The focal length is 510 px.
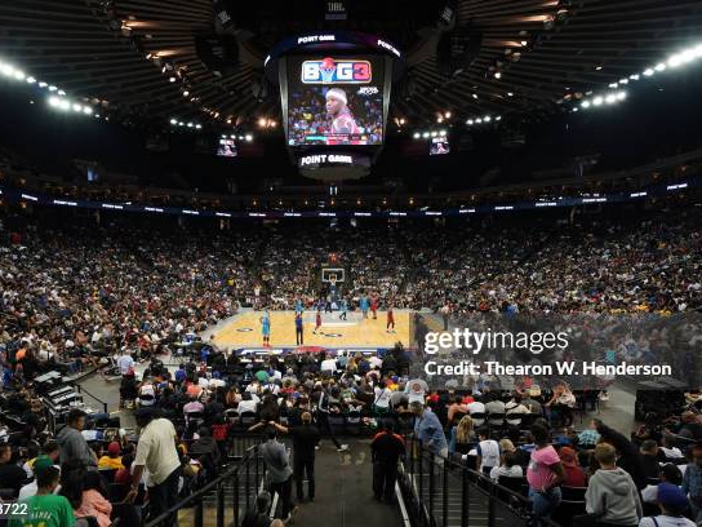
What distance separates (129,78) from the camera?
999 inches

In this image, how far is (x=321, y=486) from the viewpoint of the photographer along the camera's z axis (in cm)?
864

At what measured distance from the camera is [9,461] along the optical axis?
21.1ft

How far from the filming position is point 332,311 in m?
35.1

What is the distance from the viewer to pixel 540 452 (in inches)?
218

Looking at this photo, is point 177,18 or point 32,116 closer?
point 177,18

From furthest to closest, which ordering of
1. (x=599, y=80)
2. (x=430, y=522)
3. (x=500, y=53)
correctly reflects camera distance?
(x=599, y=80) > (x=500, y=53) > (x=430, y=522)

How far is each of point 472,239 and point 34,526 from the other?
45093 mm

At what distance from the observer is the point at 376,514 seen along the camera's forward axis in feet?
24.0

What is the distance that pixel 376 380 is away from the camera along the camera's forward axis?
13717mm

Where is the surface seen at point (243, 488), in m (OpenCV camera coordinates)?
(-1.81, 3.77, 8.51)

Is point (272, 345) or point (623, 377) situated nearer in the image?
point (623, 377)

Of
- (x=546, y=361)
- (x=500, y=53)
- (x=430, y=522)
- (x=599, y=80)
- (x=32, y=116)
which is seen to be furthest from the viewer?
(x=32, y=116)

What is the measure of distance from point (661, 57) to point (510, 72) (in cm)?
656

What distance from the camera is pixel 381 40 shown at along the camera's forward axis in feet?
63.9

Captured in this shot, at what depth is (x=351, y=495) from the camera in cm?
811

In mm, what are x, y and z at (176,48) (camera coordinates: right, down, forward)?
(-7353, -9027, 21289)

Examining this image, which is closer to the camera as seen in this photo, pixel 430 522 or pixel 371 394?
pixel 430 522

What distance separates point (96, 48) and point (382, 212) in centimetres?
3185

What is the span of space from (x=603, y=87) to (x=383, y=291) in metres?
19.5

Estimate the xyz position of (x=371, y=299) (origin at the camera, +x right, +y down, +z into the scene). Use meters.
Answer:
(1.33, 2.39, 34.39)

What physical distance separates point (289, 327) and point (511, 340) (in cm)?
1963

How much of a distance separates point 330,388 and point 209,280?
28.6m
